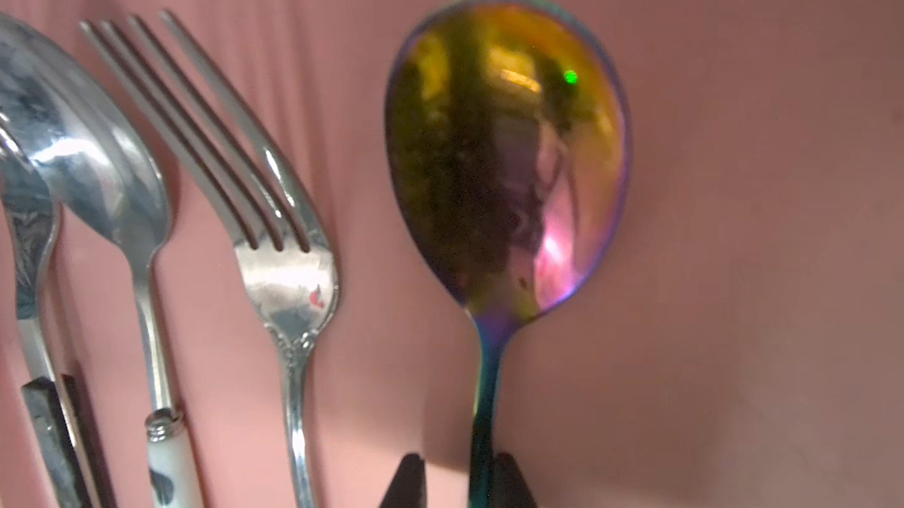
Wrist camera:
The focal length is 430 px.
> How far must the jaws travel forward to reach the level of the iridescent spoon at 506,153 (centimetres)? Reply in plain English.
Ignoring sideways offset, the iridescent spoon at 506,153 is ahead of the fingertips along the approach axis by 0.6 centimetres.
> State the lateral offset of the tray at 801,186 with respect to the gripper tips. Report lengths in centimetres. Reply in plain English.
The lateral offset of the tray at 801,186 from the gripper fingertips is 5.4 centimetres to the right.
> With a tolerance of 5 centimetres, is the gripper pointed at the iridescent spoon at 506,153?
no
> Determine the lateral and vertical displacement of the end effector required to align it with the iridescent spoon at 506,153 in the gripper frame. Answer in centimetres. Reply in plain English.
The sideways and vertical offset from the gripper's axis to the iridescent spoon at 506,153 is 0.8 centimetres to the right and 6.7 centimetres up.
